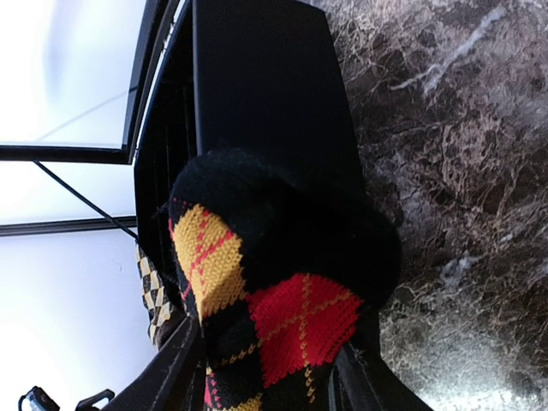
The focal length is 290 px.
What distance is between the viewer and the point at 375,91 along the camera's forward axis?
0.12 metres

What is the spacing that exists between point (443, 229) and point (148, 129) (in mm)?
264

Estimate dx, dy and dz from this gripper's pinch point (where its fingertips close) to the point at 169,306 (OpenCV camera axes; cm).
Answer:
(-10.9, 6.3, 21.3)

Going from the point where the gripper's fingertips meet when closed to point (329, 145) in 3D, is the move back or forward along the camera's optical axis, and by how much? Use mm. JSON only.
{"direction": "forward", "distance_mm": 28}

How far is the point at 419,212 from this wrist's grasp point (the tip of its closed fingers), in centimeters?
7.9

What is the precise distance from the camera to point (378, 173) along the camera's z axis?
124 millimetres

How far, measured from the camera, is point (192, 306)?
9.9 centimetres

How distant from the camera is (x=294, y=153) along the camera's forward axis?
11.1 cm

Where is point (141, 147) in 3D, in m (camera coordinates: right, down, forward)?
(-0.144, -0.066, 0.316)

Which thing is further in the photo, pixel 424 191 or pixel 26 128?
pixel 26 128

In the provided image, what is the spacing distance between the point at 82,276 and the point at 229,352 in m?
0.88

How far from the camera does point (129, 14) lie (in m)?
0.21

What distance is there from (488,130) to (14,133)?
1.523 ft

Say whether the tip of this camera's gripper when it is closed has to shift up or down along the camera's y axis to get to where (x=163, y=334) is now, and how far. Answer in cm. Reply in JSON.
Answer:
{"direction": "down", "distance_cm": 8.1}

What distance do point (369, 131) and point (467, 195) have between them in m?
0.06

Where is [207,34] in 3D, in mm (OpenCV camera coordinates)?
(-23, -68, 103)

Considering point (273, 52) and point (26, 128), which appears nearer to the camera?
point (273, 52)

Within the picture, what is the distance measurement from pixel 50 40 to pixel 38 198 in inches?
24.47

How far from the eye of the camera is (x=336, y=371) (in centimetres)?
8.0

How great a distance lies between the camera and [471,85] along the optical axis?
0.08 metres

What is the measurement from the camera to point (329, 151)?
12.1 centimetres

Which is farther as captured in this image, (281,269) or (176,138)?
(176,138)

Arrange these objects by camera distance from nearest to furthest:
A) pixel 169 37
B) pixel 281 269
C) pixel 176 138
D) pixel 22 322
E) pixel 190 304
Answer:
pixel 281 269
pixel 190 304
pixel 169 37
pixel 176 138
pixel 22 322

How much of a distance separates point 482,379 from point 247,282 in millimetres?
97

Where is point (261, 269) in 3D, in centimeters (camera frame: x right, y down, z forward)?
(-0.1, 1.8, 7.8)

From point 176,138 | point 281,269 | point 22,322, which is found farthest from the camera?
point 22,322

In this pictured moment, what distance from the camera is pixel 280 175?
77 mm
